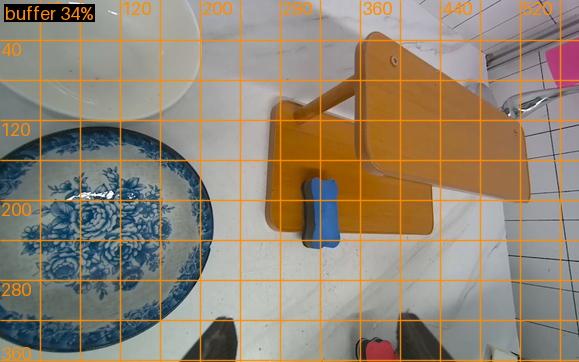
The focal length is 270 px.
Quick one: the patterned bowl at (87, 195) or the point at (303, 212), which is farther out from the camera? The point at (303, 212)
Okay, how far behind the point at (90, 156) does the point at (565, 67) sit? 300 mm
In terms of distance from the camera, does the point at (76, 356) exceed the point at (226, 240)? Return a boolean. False
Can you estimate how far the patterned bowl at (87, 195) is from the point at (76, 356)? 104 mm
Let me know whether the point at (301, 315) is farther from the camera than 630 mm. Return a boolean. False
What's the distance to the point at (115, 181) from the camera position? 204 mm
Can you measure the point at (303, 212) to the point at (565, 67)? 609 mm
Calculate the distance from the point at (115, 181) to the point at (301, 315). 216 mm
